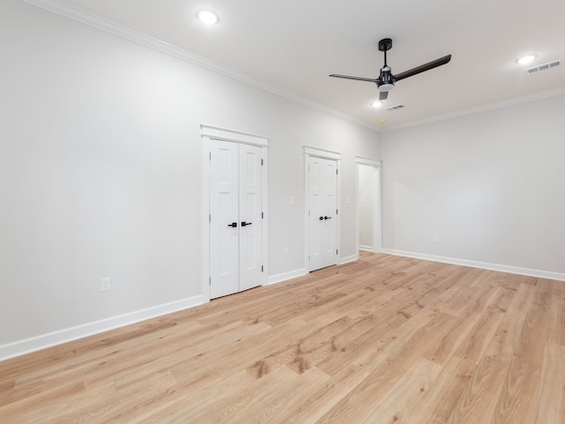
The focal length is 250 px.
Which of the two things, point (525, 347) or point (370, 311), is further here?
point (370, 311)

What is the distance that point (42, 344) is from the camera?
89.1 inches

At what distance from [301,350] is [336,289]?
1633 millimetres

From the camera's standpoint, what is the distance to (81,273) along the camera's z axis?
2.45m

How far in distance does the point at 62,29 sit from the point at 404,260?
20.7 feet

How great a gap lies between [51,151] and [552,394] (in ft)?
14.3

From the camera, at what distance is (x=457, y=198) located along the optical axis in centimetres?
501

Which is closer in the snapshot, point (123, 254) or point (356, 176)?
point (123, 254)

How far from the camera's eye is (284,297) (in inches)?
133

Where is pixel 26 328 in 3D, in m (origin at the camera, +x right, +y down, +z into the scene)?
(-2.23, 1.02, 2.21)

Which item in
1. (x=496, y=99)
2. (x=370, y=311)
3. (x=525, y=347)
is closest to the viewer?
(x=525, y=347)

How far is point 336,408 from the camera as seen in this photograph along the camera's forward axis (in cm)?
154

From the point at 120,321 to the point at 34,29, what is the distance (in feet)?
9.31

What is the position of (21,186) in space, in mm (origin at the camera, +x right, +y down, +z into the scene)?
(-2257, -218, 2192)

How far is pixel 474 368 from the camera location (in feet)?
6.23

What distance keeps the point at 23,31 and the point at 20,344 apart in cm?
270

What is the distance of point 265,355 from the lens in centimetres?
210

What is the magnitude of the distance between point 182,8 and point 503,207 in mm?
5739

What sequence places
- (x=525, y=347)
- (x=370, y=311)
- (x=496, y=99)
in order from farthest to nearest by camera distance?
(x=496, y=99) → (x=370, y=311) → (x=525, y=347)

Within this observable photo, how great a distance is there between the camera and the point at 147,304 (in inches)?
111

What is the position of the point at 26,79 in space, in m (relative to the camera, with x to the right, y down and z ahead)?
(-2.23, -1.15, 2.21)

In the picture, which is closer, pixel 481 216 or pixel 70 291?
pixel 70 291

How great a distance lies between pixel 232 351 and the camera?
2.18m
